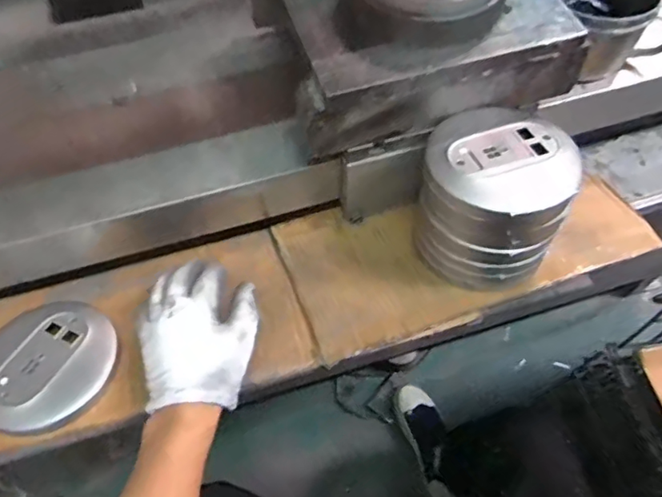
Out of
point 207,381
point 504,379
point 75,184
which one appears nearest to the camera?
point 207,381

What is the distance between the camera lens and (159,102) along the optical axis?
0.594 meters

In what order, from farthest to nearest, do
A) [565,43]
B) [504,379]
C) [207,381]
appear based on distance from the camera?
[504,379]
[565,43]
[207,381]

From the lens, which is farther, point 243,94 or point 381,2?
point 243,94

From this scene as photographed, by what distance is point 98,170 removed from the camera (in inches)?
22.34

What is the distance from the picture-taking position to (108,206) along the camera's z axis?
1.802ft

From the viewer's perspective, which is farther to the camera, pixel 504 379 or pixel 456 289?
pixel 504 379

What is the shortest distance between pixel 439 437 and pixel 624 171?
675 mm

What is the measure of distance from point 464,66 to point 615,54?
0.216m

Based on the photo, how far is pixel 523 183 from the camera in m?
0.473

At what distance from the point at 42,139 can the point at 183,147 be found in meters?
0.148

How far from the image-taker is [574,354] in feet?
4.192

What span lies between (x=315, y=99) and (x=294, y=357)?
239mm

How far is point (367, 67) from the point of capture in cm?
47.8

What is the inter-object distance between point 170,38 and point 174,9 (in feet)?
0.921

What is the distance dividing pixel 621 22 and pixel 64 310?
62.0 centimetres

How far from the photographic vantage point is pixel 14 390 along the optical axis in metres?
0.492

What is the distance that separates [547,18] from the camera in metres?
0.504

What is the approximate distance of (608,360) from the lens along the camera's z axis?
0.802 meters

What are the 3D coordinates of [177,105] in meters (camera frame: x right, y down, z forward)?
(-0.165, -0.153, 0.592)

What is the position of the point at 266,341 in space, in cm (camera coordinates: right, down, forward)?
(-6.4, 9.1, 54.6)

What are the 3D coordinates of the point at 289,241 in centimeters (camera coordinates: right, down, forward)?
(-4.6, -0.8, 60.9)
